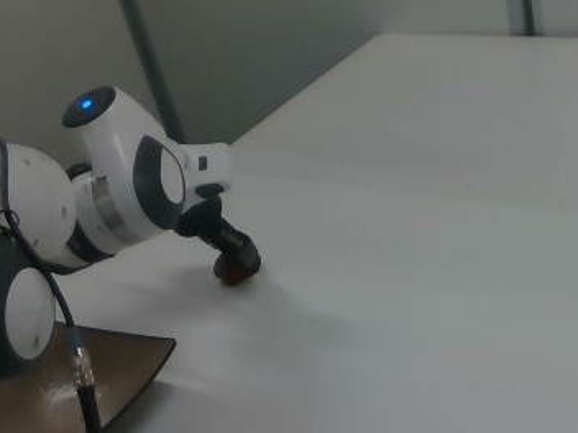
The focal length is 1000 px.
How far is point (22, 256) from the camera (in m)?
0.748
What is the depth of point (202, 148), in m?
1.240
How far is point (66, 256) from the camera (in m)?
1.110
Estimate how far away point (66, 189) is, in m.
0.897
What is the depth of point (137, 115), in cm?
114.0
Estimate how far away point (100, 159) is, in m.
1.098
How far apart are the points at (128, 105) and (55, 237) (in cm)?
28.9
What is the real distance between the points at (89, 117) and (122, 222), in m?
0.124
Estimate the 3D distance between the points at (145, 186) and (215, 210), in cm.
19.8
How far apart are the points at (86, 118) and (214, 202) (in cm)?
22.0
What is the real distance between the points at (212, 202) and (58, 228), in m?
0.397
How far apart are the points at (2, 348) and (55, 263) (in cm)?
41.8
